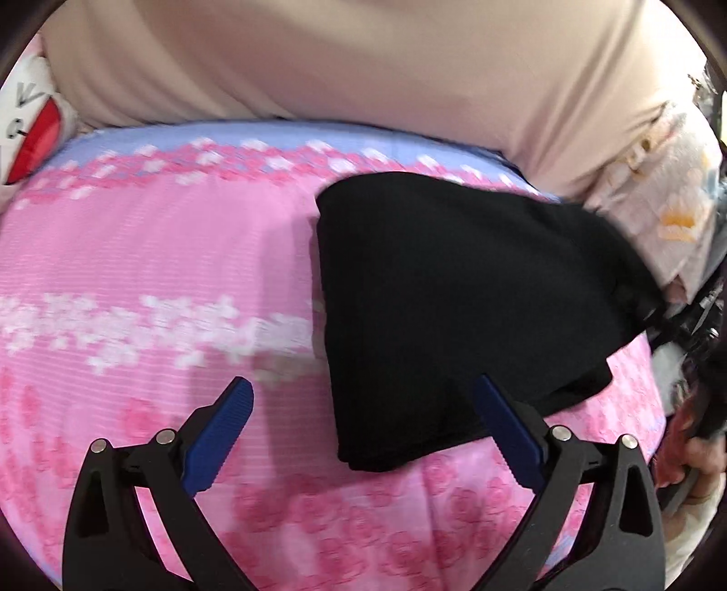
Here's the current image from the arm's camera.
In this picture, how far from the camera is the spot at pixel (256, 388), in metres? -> About 0.176 metres.
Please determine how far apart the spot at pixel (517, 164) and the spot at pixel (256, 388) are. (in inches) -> Just about 26.0 inches.
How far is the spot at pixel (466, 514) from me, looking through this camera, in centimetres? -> Approximately 14.9 centimetres.
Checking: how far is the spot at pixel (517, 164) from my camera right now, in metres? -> The spot at pixel (517, 164) sits about 0.520 metres away.
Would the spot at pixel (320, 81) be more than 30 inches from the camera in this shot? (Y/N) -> N
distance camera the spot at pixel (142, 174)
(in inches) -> It's 11.0 inches away.
